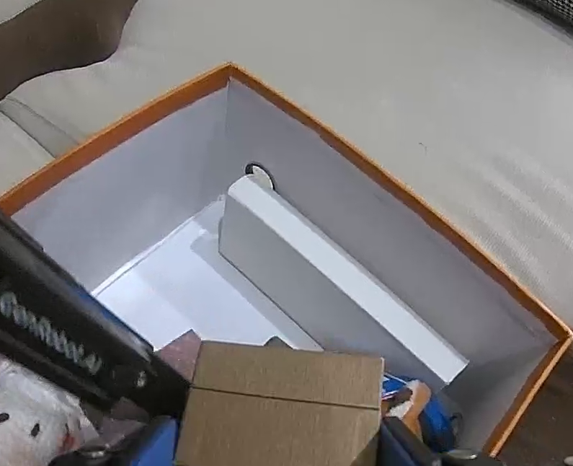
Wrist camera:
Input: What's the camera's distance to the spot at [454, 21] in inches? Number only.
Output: 23.0
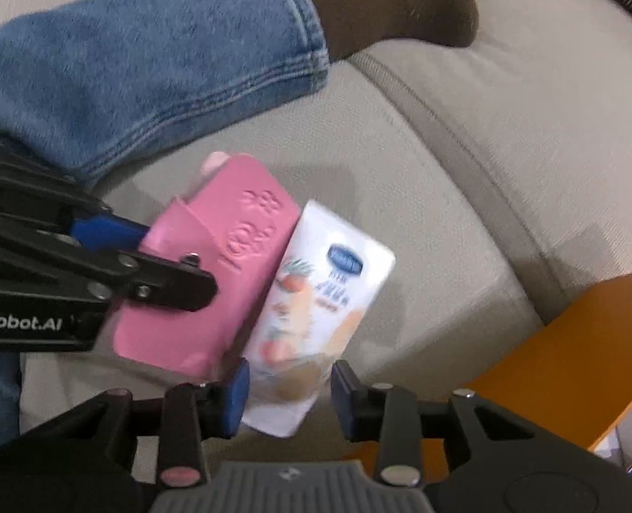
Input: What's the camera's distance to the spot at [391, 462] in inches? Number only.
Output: 2.4
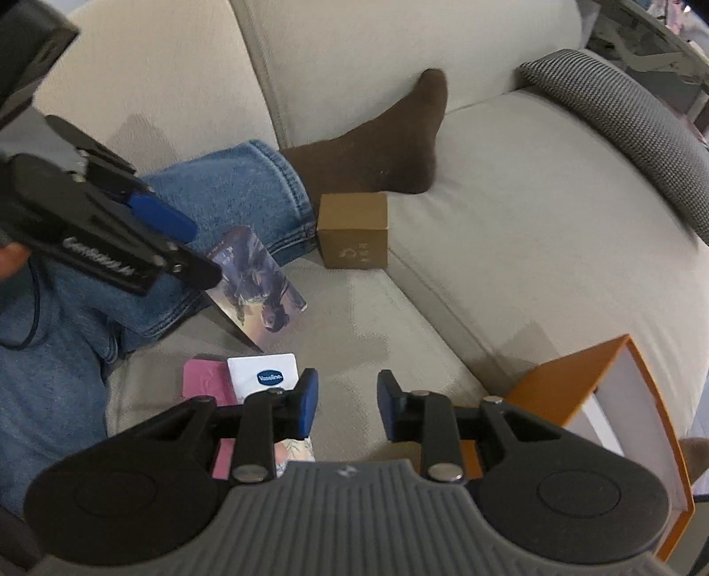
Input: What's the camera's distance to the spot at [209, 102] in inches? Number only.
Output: 10.2
